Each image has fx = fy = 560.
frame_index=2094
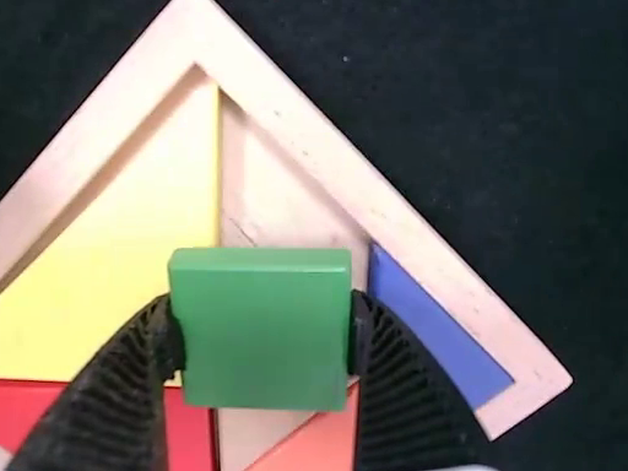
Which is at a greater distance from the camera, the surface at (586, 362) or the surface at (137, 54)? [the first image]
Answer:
Probably the surface at (586, 362).
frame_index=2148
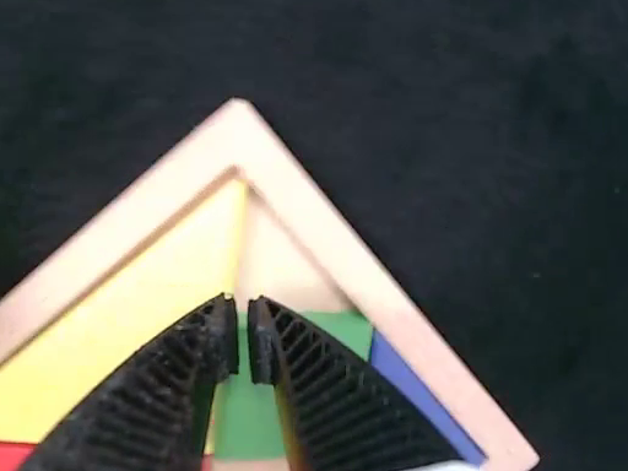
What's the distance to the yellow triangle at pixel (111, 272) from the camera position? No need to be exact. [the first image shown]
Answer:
It's 0.13 m away.
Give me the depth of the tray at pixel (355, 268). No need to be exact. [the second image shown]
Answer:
Roughly 0.14 m.
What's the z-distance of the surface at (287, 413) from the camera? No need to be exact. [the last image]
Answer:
Roughly 0.10 m from the viewpoint.
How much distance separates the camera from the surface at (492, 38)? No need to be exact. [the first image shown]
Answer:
Estimated at 0.11 m.
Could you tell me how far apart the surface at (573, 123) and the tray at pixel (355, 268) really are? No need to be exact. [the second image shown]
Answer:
Estimated: 0.06 m.
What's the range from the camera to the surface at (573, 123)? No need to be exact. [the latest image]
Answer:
Close to 0.14 m.
